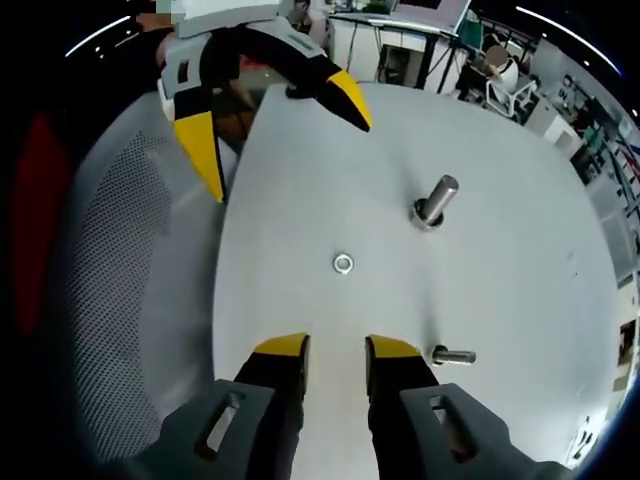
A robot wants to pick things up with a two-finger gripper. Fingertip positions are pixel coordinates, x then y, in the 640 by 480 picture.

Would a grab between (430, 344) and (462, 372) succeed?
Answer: Yes

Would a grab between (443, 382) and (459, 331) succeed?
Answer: Yes

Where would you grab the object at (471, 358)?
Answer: [[443, 372], [455, 341]]

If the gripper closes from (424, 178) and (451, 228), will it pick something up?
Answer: Yes

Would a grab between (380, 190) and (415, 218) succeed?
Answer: No

